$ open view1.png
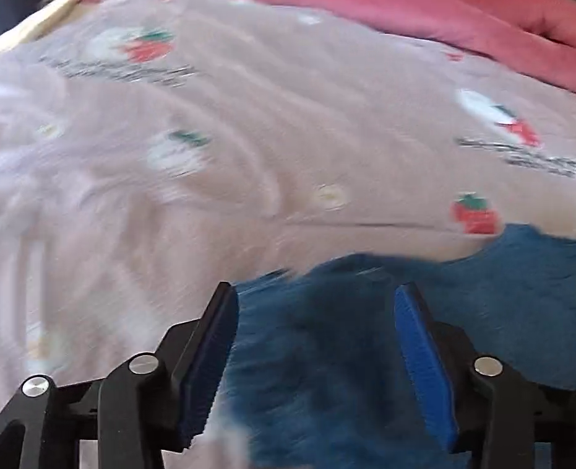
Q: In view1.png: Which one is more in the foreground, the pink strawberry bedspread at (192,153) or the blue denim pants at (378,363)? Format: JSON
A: {"value": "blue denim pants"}
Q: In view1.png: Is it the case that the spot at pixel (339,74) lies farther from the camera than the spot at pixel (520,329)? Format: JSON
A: {"value": true}
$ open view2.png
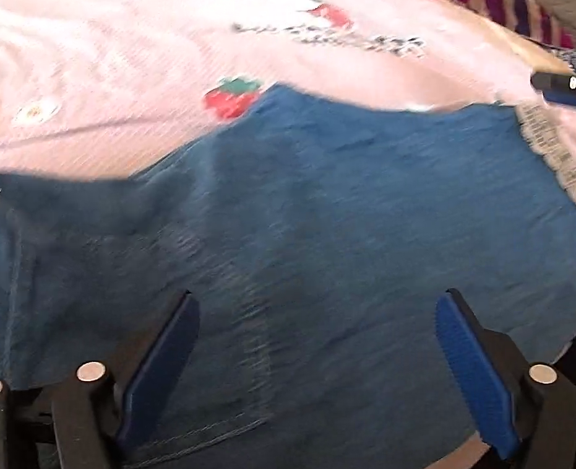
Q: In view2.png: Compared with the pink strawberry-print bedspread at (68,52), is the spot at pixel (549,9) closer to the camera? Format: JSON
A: {"value": false}
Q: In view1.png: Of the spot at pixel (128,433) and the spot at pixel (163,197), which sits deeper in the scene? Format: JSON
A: {"value": "spot at pixel (163,197)"}
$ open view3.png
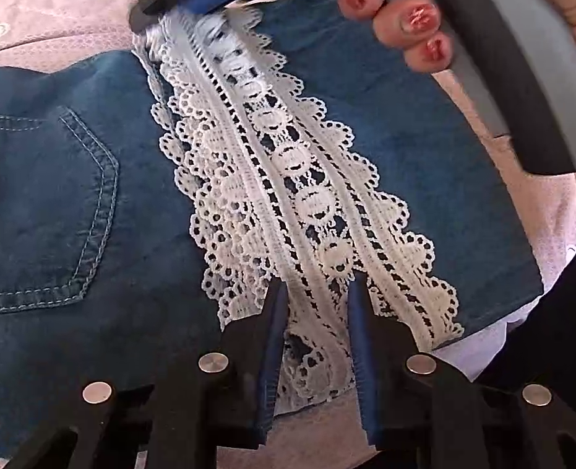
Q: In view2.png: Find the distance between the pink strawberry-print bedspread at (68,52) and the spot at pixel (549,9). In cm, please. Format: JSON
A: {"value_cm": 159.5}
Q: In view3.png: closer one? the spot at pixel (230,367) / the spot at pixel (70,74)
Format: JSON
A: {"value": "spot at pixel (230,367)"}
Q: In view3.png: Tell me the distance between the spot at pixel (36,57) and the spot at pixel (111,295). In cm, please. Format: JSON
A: {"value_cm": 18.0}
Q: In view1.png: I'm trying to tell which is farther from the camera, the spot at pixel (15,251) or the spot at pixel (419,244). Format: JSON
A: {"value": "spot at pixel (419,244)"}
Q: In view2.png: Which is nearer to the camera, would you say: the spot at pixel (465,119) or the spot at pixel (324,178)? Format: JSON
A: {"value": "spot at pixel (324,178)"}
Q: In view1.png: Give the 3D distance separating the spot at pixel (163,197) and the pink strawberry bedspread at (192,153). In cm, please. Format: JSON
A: {"value_cm": 6.6}
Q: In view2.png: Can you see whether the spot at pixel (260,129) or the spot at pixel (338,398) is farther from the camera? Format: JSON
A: {"value": "spot at pixel (260,129)"}
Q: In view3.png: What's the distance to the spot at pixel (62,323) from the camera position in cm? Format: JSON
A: {"value_cm": 10.3}
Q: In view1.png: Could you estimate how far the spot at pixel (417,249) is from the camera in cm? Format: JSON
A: {"value_cm": 32.2}
